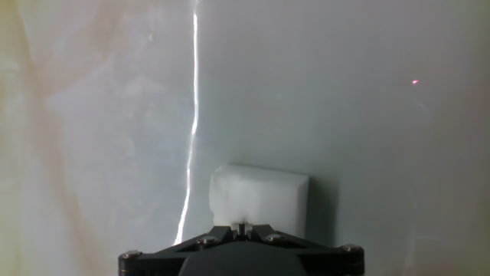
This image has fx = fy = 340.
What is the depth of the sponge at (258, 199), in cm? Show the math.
Real span ≈ 7.1 cm
Opposite edges: (210, 192), (305, 206)
Apparent span = √((305 − 210)² + (206 − 192)²) = 96 px
Depth = focal length × real span ÷ apparent span = 340 × 7.1 ÷ 96 = 25.1 cm
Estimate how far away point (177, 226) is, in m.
0.30
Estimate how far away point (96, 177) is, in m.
0.32
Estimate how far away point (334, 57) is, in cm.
23.4
